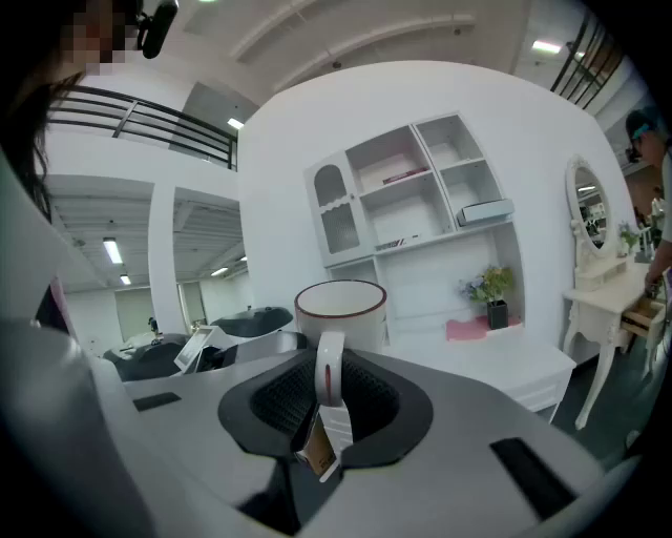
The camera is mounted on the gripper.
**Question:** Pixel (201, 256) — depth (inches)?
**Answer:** approximately 147.1 in

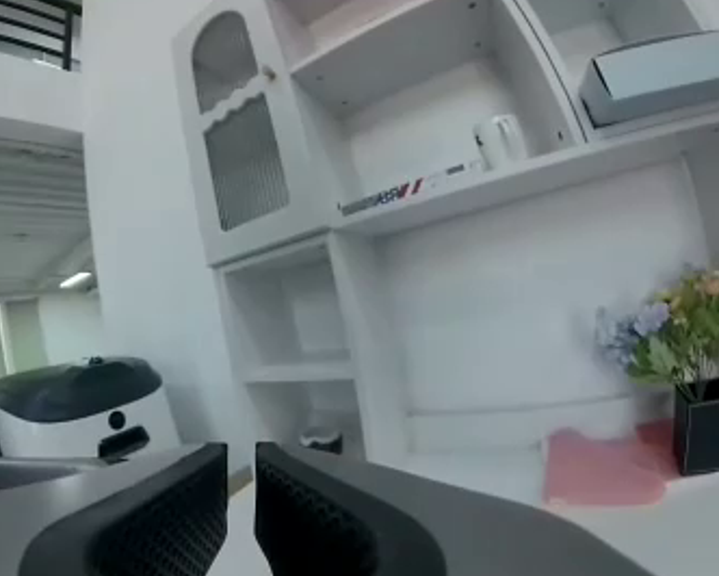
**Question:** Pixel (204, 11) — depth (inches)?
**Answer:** approximately 23.6 in

